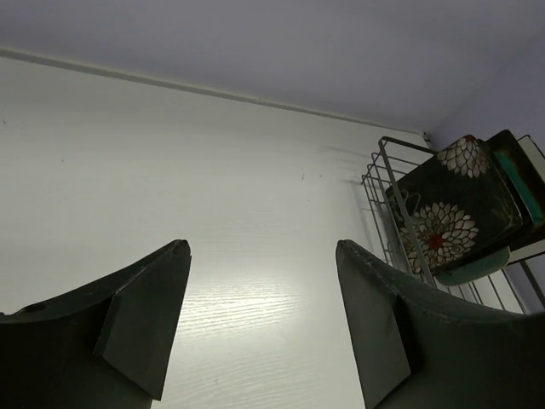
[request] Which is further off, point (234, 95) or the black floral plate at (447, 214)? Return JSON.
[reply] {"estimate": "point (234, 95)"}
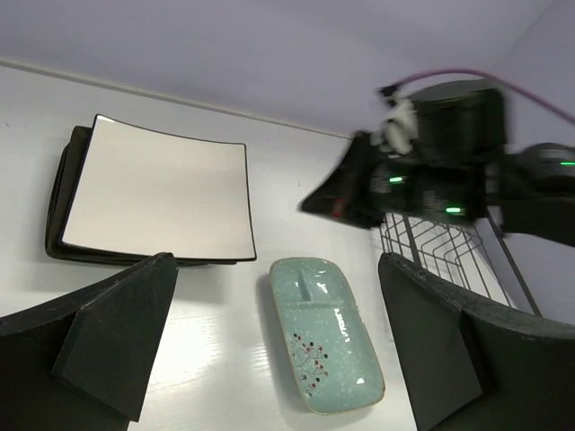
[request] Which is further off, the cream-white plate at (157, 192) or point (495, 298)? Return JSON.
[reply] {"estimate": "point (495, 298)"}
